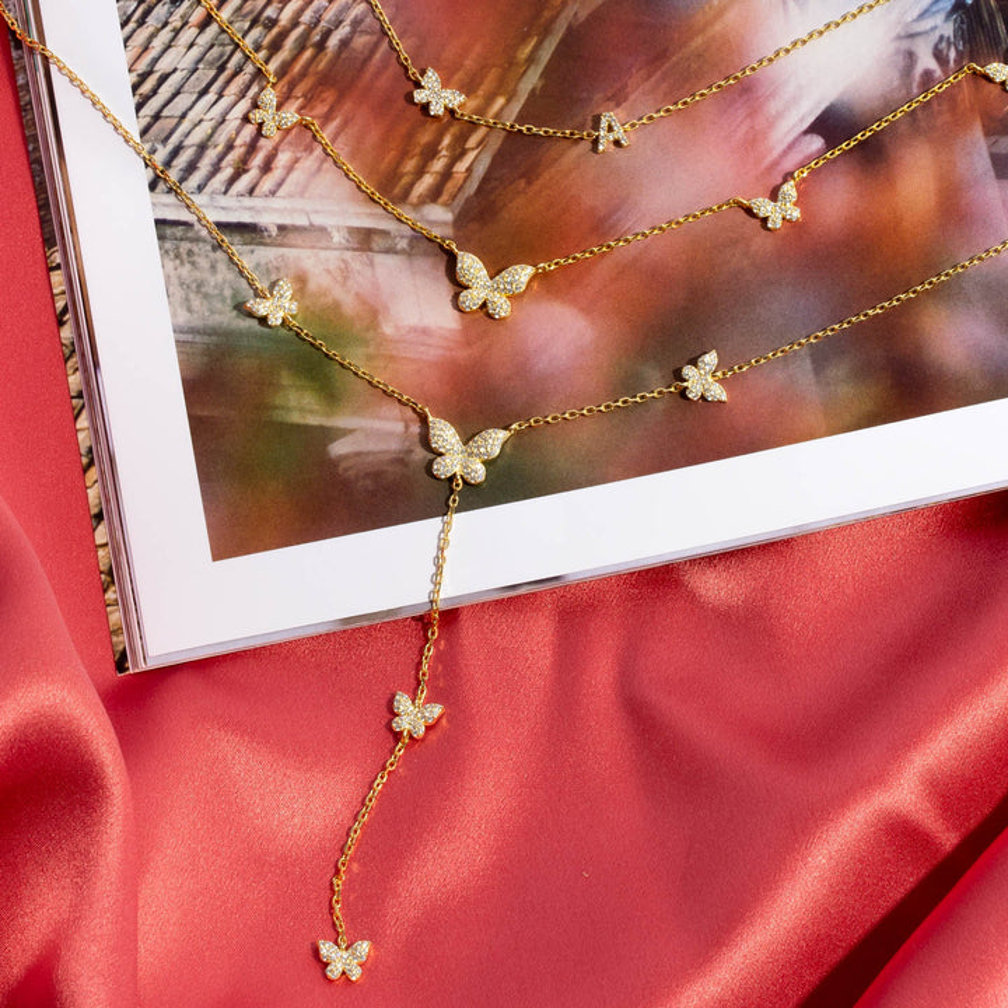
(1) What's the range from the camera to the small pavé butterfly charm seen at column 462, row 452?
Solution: about 25.4 cm
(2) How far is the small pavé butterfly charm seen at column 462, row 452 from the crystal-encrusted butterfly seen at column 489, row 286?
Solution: about 2.8 cm
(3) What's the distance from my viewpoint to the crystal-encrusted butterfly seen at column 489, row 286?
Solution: about 25.8 cm
